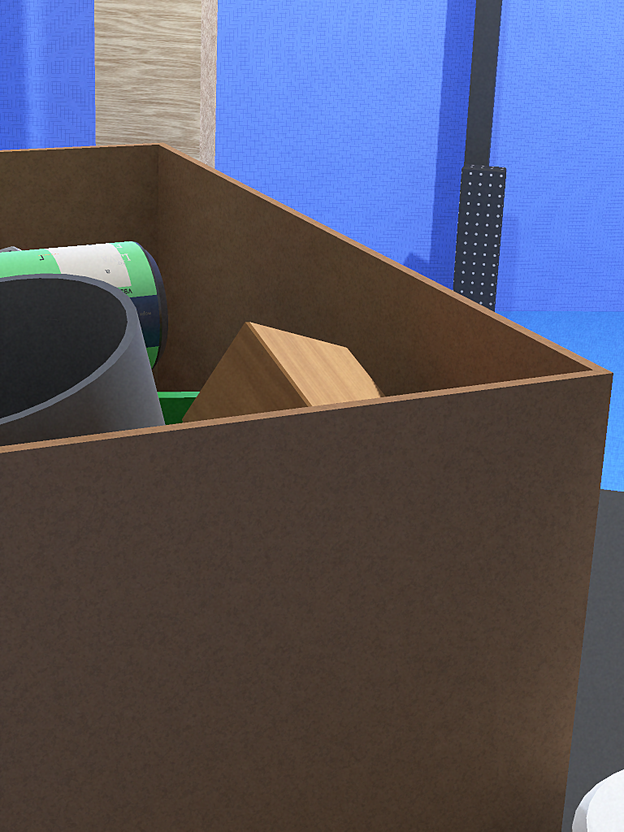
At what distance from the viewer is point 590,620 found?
67.2cm

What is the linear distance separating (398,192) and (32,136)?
80.7 centimetres

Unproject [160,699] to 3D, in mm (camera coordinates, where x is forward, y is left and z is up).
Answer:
(421, 42, -78)

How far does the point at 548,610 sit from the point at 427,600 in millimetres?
46

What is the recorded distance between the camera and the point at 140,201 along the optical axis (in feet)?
2.536

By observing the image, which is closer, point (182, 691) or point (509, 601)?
point (182, 691)

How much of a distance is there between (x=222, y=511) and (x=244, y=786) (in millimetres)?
89

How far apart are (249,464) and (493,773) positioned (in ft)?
0.486

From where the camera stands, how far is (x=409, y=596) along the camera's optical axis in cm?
44.8

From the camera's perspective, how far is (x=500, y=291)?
3499 mm

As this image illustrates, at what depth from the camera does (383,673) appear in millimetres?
453

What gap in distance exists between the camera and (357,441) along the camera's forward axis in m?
0.421

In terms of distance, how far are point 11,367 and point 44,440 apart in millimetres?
89

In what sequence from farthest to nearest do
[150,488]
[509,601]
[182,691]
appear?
1. [509,601]
2. [182,691]
3. [150,488]

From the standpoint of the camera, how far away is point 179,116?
278.9 centimetres

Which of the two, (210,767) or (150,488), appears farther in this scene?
(210,767)

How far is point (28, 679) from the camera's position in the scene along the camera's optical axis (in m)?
0.401

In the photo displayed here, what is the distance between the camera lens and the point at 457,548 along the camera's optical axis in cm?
45.0

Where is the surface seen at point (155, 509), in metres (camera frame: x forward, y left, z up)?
(0.401, 0.041, -0.025)

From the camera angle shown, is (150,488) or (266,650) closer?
(150,488)

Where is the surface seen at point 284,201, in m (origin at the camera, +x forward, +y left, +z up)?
(3.368, 0.060, 0.472)

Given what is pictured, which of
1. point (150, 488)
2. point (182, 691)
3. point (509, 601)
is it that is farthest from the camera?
point (509, 601)

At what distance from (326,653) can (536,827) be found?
0.116m
